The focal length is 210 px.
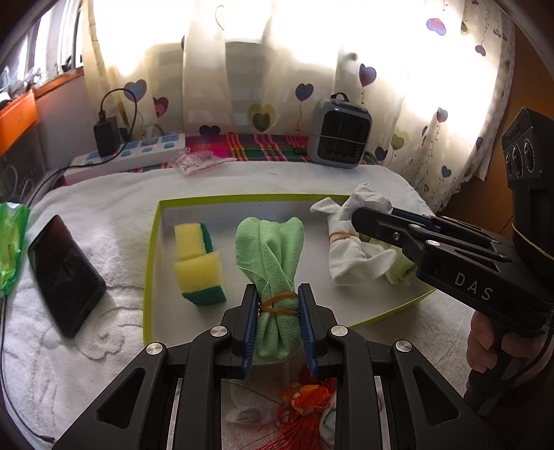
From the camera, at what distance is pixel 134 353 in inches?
4.88

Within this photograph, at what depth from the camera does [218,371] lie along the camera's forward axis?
0.208 feet

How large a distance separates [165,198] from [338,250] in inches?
8.34

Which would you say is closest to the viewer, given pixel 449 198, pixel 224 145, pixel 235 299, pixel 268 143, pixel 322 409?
pixel 322 409

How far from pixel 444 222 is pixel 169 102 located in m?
0.479

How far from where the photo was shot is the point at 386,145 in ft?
1.617

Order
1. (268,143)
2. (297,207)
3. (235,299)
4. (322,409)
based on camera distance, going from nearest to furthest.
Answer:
(322,409) < (235,299) < (297,207) < (268,143)

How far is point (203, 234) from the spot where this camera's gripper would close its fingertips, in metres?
0.085

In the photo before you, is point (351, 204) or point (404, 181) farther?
point (404, 181)

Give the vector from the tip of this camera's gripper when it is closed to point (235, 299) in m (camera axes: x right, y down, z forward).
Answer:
(-0.034, 0.020, 0.041)

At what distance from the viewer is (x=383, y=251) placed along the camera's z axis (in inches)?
7.46

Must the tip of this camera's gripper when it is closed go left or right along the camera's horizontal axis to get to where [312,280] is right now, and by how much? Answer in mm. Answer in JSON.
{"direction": "right", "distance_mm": 35}

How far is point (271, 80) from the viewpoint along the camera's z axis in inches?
13.99

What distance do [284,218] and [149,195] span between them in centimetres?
17.5

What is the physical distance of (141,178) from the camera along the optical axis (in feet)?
0.871

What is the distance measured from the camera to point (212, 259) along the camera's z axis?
0.143m

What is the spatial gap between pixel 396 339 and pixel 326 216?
0.163 meters

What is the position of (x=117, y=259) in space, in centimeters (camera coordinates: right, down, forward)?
(-15.8, 2.4, 16.9)

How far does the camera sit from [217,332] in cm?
7.6

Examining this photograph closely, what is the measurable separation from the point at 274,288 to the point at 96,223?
23.8 centimetres

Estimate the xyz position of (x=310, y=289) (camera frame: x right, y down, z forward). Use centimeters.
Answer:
(1.8, 2.9, 10.9)

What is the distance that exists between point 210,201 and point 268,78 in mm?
327

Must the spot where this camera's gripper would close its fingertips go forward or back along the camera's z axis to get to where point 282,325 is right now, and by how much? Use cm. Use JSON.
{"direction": "back", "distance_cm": 2.8}

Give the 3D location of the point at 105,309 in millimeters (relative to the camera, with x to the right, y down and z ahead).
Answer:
(-155, 67, 139)

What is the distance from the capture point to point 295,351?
0.337 ft

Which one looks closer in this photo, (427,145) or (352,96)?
(352,96)

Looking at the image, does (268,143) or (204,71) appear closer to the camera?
(204,71)
